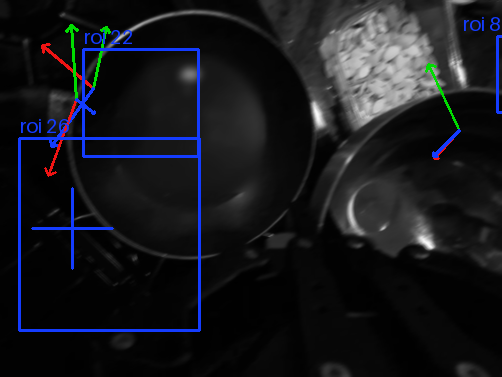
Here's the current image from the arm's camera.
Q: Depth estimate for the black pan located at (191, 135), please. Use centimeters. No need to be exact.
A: 34 cm
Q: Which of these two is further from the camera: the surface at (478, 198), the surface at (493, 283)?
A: the surface at (478, 198)
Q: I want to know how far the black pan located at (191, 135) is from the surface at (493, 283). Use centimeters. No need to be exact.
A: 28 cm
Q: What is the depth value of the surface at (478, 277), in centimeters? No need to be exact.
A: 11 cm
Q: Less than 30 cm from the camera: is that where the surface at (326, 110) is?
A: no
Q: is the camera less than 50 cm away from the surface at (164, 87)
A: yes
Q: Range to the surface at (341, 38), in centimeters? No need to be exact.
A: 41 cm
